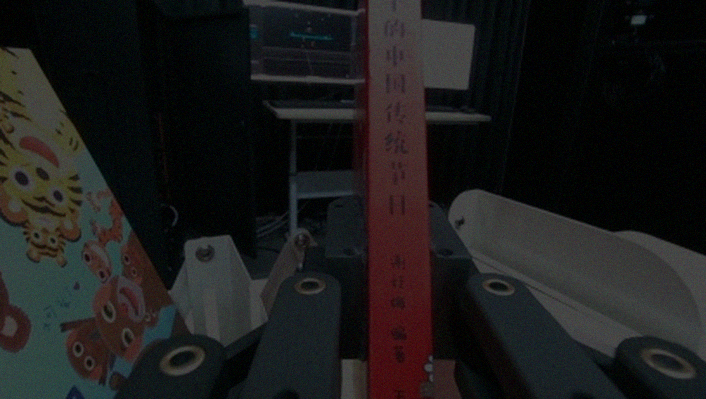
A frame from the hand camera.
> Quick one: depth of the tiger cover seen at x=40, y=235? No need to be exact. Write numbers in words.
Twelve centimetres
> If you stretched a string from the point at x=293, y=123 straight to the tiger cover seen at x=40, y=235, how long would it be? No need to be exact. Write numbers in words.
One hundred fifty-five centimetres
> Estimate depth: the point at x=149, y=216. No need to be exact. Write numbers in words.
One hundred thirty-five centimetres
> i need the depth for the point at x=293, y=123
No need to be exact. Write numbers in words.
One hundred sixty-three centimetres
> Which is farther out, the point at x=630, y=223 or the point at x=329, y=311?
The point at x=630, y=223
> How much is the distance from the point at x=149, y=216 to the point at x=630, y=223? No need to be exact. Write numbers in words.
One hundred eighty centimetres
